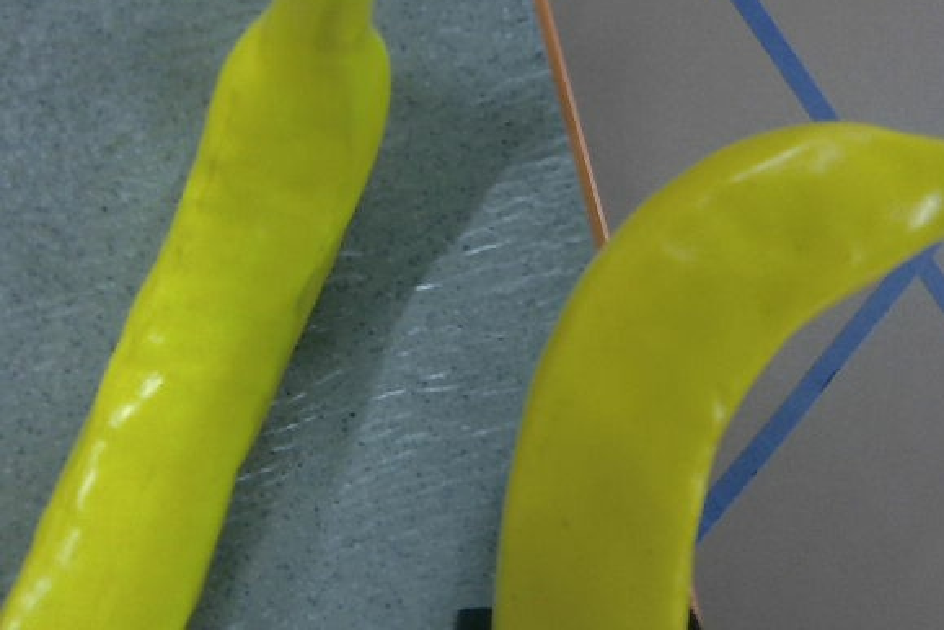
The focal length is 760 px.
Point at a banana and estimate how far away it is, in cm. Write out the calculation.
Location: (124, 541)
Opposite edges: (155, 263), (303, 323)
Apparent size = sqrt((303 - 155)^2 + (323 - 263)^2) = 160 px
Real size: about 3.3 cm
Depth = focal length * real size / apparent size = 760 * 3.3 / 160 = 15.7 cm
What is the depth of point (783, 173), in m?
0.137
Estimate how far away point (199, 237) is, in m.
0.153
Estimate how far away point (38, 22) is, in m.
0.154
